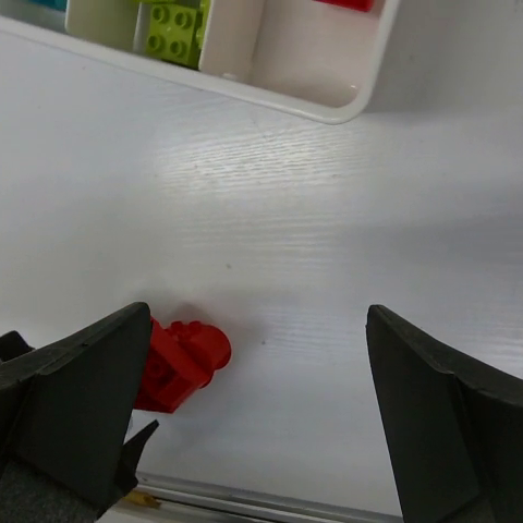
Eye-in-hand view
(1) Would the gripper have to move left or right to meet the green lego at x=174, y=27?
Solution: left
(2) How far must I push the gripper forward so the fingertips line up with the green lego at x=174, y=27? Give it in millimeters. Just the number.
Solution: 192
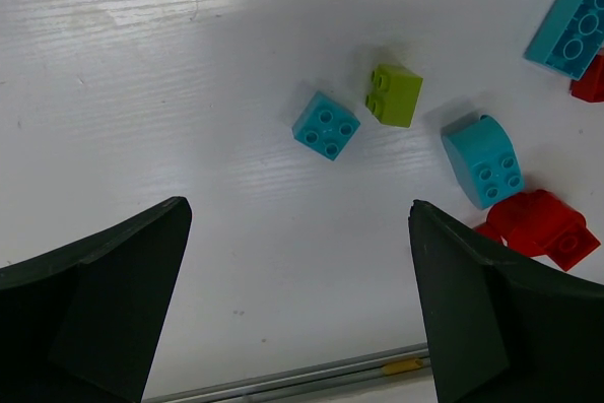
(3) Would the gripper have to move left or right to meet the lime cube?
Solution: right
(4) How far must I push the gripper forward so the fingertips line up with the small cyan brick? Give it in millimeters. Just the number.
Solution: 95
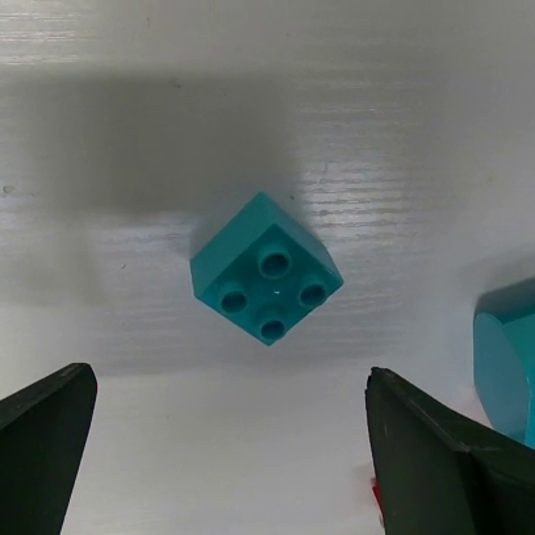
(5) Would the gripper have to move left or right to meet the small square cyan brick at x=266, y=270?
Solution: right
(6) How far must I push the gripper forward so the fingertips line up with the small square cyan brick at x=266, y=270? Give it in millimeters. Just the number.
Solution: 17
